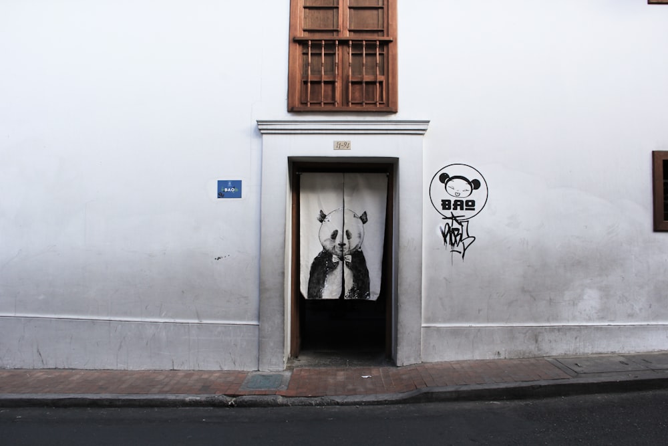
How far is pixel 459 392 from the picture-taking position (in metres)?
5.37

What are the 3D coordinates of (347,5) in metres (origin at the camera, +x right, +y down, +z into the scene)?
(0.19, -2.98, 6.44)

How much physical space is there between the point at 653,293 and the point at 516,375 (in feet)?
7.98

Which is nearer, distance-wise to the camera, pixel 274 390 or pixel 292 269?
pixel 274 390

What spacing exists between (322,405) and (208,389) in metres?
1.42

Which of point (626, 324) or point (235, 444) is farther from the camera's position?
point (626, 324)

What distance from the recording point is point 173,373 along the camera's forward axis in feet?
20.4

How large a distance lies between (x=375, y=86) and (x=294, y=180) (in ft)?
5.55

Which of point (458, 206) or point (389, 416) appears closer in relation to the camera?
point (389, 416)

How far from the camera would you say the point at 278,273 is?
6270 millimetres

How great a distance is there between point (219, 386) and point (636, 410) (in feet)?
15.3

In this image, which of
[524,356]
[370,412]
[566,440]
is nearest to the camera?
[566,440]

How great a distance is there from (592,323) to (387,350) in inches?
110

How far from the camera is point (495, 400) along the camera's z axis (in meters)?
5.38

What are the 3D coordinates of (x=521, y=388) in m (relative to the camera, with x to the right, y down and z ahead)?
(2.14, 1.89, 5.38)

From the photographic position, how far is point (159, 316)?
6.36 m

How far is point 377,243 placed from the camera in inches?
266

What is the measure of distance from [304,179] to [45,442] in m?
4.26

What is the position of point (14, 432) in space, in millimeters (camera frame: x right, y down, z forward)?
(-3162, 2075, 4656)

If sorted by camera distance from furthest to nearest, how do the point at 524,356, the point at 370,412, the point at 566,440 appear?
the point at 524,356, the point at 370,412, the point at 566,440

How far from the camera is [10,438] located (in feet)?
14.8

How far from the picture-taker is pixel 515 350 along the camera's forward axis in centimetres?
634

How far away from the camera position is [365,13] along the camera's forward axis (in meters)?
6.45
